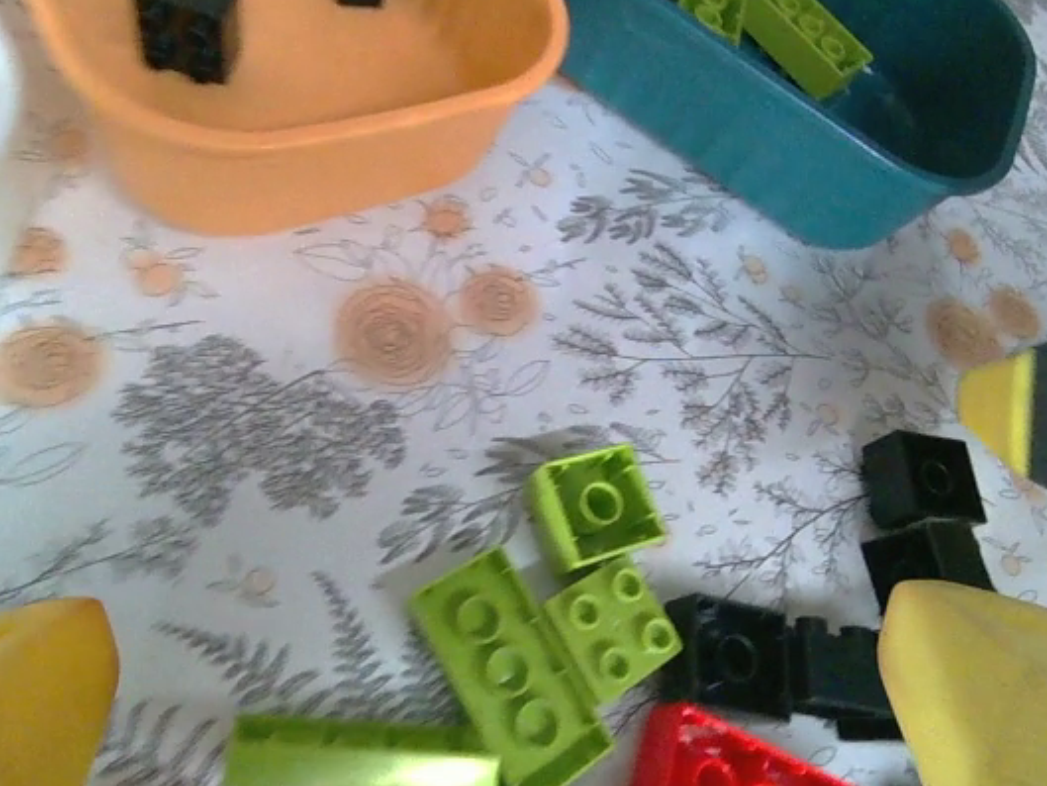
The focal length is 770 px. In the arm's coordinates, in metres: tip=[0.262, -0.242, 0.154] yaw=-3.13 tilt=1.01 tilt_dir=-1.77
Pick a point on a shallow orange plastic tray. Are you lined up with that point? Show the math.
Shallow orange plastic tray: pixel (252, 159)
Where the gripper would land if lowered vertically: (343, 716)
Gap right in the picture ≈ -0.043 m
Gap up in the picture ≈ 0.135 m
Picture right, in the arm's axes = (cos(yaw), sin(yaw)) = (cos(-3.13), sin(-3.13)) = (-1.000, -0.012)
Picture up, in the arm's axes = (-sin(yaw), cos(yaw)) = (0.012, -1.000)
Move = gap right × picture right + gap up × picture up = -0.043 × (-1.000, -0.012) + 0.135 × (0.012, -1.000) = (0.045, -0.134) m
Goal = tip + move = (0.262, -0.242) + (0.045, -0.134) = (0.307, -0.376) m
Distance to move = √(0.045² + (-0.134)²) = 0.141 m
Lined up (within 0.02 m)? 0.141 ≥ 0.02, so no
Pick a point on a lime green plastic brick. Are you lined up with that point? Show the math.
Lime green plastic brick: pixel (507, 668)
Where the gripper would land if lowered vertically: (343, 716)
Gap right in the picture ≈ 0.044 m
Gap up in the picture ≈ 0.012 m
Picture right, in the arm's axes = (cos(yaw), sin(yaw)) = (cos(-3.13), sin(-3.13)) = (-1.000, -0.012)
Picture up, in the arm's axes = (-sin(yaw), cos(yaw)) = (0.012, -1.000)
Move = gap right × picture right + gap up × picture up = 0.044 × (-1.000, -0.012) + 0.012 × (0.012, -1.000) = (-0.044, -0.013) m
Goal = tip + move = (0.262, -0.242) + (-0.044, -0.013) = (0.218, -0.255) m
Distance to move = √((-0.044)² + (-0.013)²) = 0.046 m
Lined up (within 0.02 m)? 0.046 ≥ 0.02, so no
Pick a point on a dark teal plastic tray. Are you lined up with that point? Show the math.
Dark teal plastic tray: pixel (921, 129)
Where the gripper would land if lowered vertically: (343, 716)
Gap right in the picture ≈ 0.267 m
Gap up in the picture ≈ 0.269 m
Picture right, in the arm's axes = (cos(yaw), sin(yaw)) = (cos(-3.13), sin(-3.13)) = (-1.000, -0.012)
Picture up, in the arm's axes = (-sin(yaw), cos(yaw)) = (0.012, -1.000)
Move = gap right × picture right + gap up × picture up = 0.267 × (-1.000, -0.012) + 0.269 × (0.012, -1.000) = (-0.264, -0.272) m
Goal = tip + move = (0.262, -0.242) + (-0.264, -0.272) = (-0.002, -0.514) m
Distance to move = √((-0.264)² + (-0.272)²) = 0.379 m
Lined up (within 0.02 m)? 0.379 ≥ 0.02, so no
